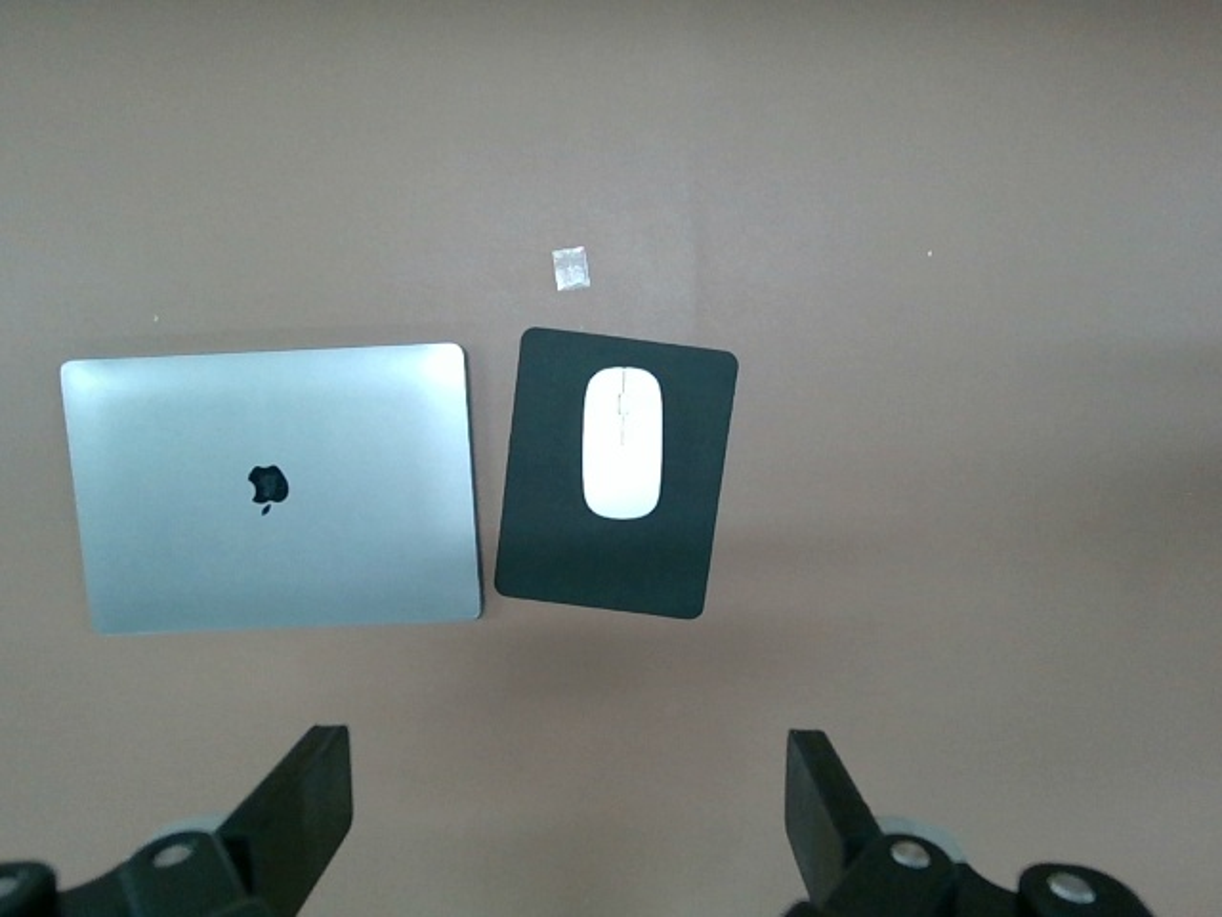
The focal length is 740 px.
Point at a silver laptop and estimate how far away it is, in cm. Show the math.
Location: (291, 488)
Edge pixels: (76, 498), (473, 480)
Size in pixels = sqrt((473 - 76)^2 + (498 - 480)^2) = 397 px
True size: about 30.7 cm
Depth = focal length * true size / size in pixels = 740 * 30.7 / 397 = 57.2 cm
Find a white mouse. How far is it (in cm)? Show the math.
Location: (621, 425)
Edge pixels: (622, 367), (622, 518)
Size in pixels = 518 - 367 = 151 px
True size: about 11.4 cm
Depth = focal length * true size / size in pixels = 740 * 11.4 / 151 = 55.9 cm
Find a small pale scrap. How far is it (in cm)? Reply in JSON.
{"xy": [569, 262], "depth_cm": 54.5}
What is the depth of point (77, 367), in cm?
55.1
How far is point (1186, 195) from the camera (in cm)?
53.4
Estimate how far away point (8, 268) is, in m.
0.549
